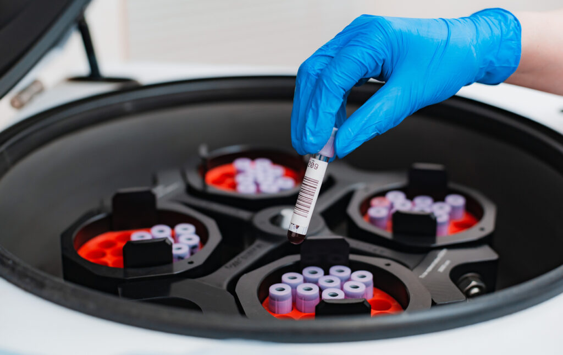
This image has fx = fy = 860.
Question: Can I get the width of the blood collection tube at pixel <309, 191>? Measure in m. Return JSON.
Answer: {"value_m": 0.012}

Question: How long is the blood collection tube at pixel <309, 191> please? Measure in m. Return JSON.
Answer: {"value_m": 0.081}

Question: How much distance separates the camera from the red plastic base at pixel <375, 302>? Measure in m. Return JSON.
Answer: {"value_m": 0.599}

